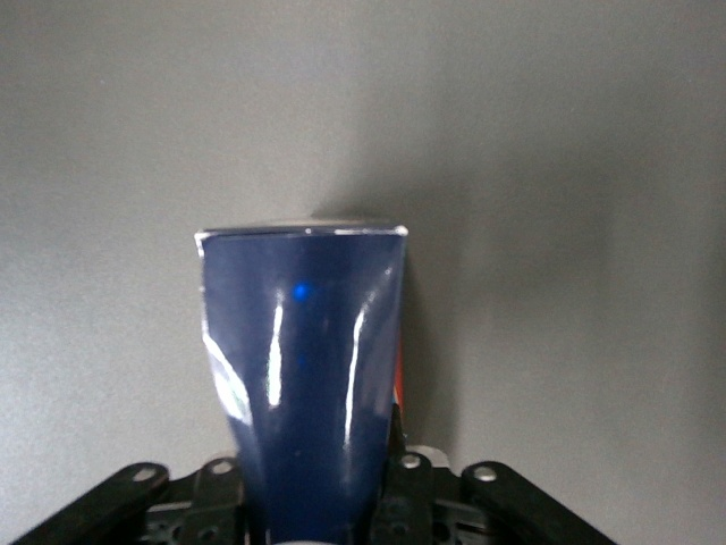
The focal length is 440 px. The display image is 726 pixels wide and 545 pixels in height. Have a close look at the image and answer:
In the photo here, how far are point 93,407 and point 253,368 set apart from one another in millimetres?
168

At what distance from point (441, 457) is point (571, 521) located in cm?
4.0

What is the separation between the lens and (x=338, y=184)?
7.85 inches

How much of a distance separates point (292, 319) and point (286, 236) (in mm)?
20

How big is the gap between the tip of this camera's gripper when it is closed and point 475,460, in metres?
0.088

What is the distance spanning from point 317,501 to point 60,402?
18.8 centimetres

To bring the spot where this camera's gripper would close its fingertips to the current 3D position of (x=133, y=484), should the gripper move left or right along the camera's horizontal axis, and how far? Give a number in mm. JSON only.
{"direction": "left", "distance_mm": 45}

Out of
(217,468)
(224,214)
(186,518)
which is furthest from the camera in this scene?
(224,214)

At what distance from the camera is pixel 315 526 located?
0.347ft

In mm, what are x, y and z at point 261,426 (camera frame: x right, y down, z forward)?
(-25, 36, 107)

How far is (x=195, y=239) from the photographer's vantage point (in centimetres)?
20.7

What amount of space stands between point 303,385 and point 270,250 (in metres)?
0.033

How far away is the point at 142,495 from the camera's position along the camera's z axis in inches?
4.01

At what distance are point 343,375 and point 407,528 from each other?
0.036m

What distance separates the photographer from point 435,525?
104mm

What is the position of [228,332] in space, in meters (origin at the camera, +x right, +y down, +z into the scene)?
(-0.034, 0.013, 0.109)

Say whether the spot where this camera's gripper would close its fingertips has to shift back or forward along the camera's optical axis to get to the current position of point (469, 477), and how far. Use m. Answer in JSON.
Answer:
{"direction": "back", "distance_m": 0.057}

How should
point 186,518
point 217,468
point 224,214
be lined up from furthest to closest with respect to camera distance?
point 224,214 → point 217,468 → point 186,518

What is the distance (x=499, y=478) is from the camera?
10.4 centimetres

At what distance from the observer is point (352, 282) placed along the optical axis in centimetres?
10.7

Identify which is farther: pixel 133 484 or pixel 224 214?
pixel 224 214

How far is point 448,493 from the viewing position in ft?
0.357

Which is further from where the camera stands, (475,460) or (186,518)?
(475,460)

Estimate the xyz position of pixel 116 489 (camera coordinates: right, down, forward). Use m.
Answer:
(-0.060, 0.051, 0.105)

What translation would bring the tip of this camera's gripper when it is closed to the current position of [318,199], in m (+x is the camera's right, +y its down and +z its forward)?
(-0.010, -0.089, 0.037)

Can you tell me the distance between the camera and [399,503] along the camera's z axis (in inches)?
3.63

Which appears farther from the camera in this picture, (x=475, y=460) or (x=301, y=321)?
(x=475, y=460)
